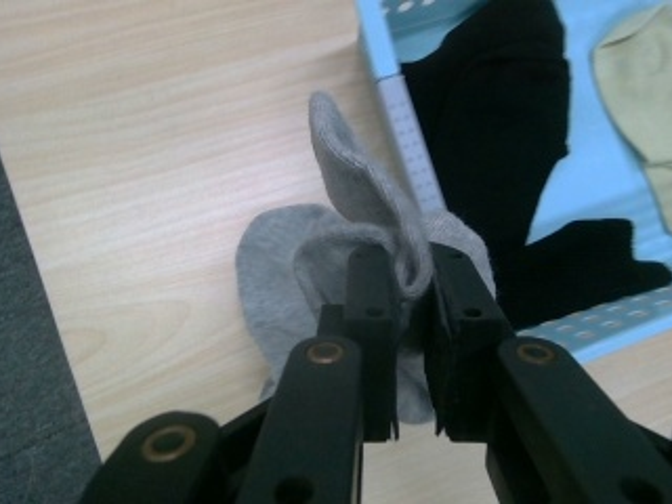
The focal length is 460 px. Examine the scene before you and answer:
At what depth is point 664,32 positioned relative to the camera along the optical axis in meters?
0.28

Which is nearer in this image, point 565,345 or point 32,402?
point 565,345

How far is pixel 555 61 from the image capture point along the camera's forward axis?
0.864ft

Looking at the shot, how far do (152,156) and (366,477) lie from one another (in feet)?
0.74

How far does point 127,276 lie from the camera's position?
26.3 cm

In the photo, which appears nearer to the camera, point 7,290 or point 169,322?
point 169,322

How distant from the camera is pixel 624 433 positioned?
0.05 m

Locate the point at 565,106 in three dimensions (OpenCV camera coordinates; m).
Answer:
(0.141, -0.090, 0.271)

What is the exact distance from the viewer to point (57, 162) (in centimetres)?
26.2

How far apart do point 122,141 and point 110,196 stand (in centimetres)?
3.2

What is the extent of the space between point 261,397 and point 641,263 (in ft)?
0.75

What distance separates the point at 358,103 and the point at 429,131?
0.05 metres

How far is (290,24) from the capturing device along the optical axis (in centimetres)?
27.3

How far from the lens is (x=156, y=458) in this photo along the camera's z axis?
0.05m

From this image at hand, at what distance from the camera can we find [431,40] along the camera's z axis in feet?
0.91

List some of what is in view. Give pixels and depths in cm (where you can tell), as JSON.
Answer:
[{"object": "grey sock", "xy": [355, 190]}, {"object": "blue basket", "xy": [393, 99], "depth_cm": 19.2}, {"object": "black sock", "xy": [502, 116], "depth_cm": 26.6}]

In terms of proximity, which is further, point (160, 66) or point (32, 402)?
point (32, 402)

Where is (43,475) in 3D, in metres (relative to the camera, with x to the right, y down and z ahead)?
(-0.567, 0.434, 0.910)
